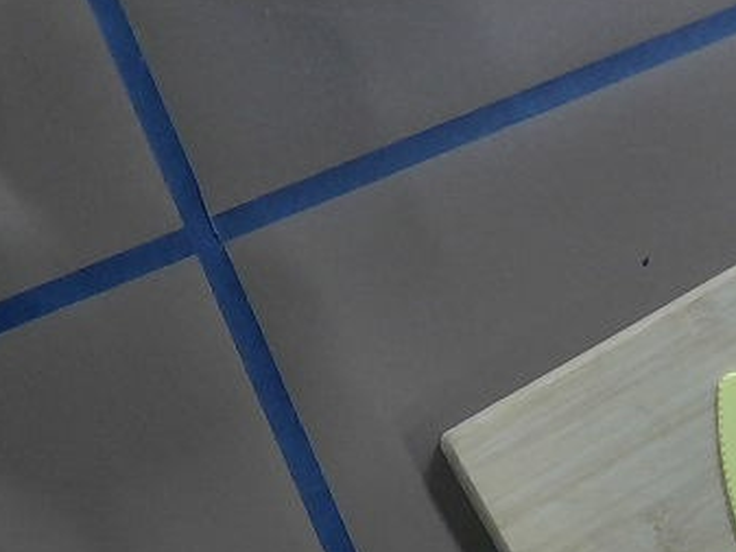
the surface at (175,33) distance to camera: 14.0 inches
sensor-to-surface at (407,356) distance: 13.4 inches
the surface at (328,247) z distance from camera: 13.6 inches
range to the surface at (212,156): 13.7 inches
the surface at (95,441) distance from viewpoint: 12.9 inches
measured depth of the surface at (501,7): 14.4 inches
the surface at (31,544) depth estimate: 12.6 inches
